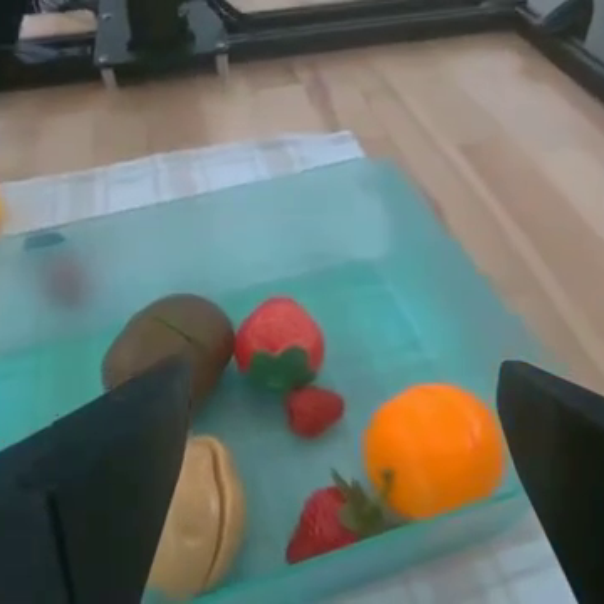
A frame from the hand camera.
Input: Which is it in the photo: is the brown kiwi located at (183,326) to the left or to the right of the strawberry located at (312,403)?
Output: left
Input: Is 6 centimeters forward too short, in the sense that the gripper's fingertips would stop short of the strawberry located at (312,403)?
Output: yes
